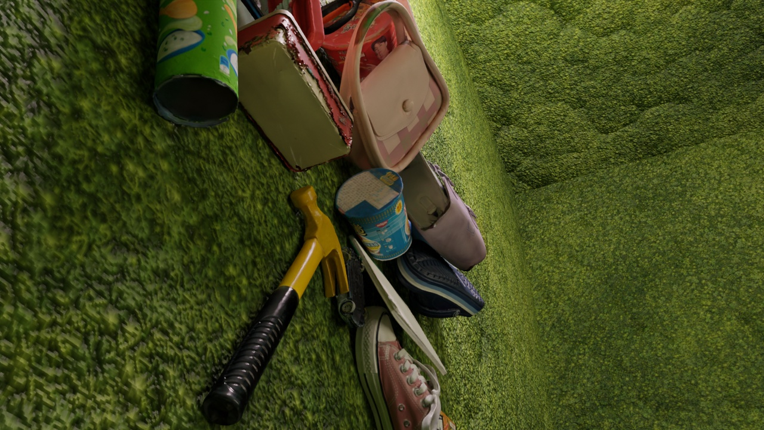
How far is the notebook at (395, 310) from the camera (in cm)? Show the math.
Edges: (350, 235), (443, 374)
Actual span parallel to the image plane: about 24.1 cm
Span in the image = sqrt((443 - 350)^2 + (374 - 235)^2) = 167 px
Focal length: about 550 px
Depth = focal length * actual span / span in the image = 550 * 24.1 / 167 = 79.4 cm
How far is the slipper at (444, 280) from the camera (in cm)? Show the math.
Edges: (401, 255), (470, 316)
Actual span parallel to the image plane: about 15.9 cm
Span in the image = sqrt((470 - 401)^2 + (316 - 255)^2) = 92 px
Depth = focal length * actual span / span in the image = 550 * 15.9 / 92 = 95.1 cm
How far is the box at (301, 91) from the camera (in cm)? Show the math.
Edges: (245, 24), (325, 162)
Actual span parallel to the image plane: about 17.6 cm
Span in the image = sqrt((325 - 245)^2 + (162 - 24)^2) = 160 px
Depth = focal length * actual span / span in the image = 550 * 17.6 / 160 = 60.5 cm
